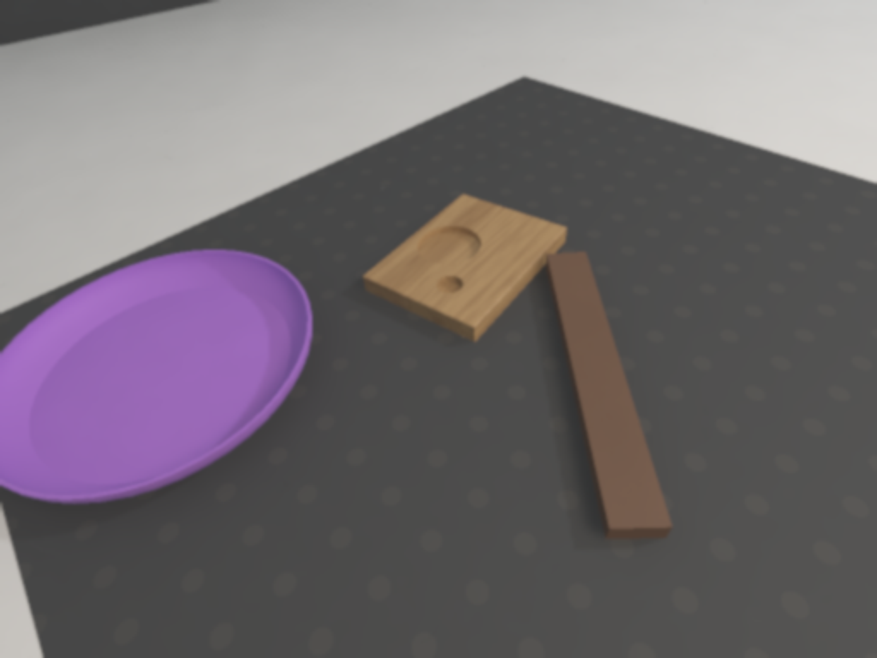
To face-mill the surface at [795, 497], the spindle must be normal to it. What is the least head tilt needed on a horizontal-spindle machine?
Roughly 90°
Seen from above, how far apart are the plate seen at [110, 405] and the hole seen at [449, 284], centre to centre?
Roughly 14.2 cm
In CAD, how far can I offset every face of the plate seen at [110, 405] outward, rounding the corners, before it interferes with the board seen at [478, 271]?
Roughly 3.2 cm
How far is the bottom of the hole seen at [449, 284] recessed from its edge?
Roughly 0.5 cm
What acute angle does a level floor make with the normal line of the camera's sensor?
Roughly 45°
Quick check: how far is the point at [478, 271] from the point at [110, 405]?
Roughly 18.3 cm
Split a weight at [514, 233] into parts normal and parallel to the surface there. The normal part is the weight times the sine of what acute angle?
Roughly 90°
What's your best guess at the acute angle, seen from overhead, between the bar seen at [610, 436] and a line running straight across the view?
Roughly 90°
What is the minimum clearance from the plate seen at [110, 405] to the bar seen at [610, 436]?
Roughly 11.5 cm
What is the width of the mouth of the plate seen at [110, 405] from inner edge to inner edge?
Roughly 14.2 cm
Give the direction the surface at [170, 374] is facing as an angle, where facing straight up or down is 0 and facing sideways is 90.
Roughly 0°
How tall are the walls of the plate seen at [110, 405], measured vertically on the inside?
Roughly 1.5 cm
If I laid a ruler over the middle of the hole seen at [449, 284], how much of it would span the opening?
Roughly 1.4 cm
